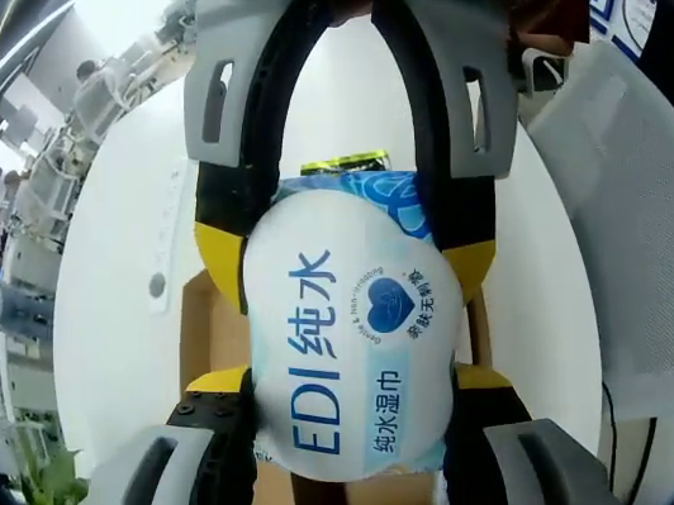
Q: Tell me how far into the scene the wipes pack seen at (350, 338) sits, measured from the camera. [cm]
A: About 8.3 centimetres
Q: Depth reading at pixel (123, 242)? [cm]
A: About 41.3 centimetres
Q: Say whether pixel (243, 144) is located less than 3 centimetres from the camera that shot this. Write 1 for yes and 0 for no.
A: 0
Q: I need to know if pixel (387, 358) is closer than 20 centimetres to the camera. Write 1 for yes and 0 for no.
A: 1
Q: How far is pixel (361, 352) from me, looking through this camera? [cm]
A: About 8.2 centimetres
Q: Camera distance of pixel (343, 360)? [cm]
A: About 8.3 centimetres
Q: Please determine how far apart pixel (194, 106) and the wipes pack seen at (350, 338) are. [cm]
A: About 9.1 centimetres
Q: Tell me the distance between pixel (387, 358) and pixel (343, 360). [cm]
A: About 1.4 centimetres
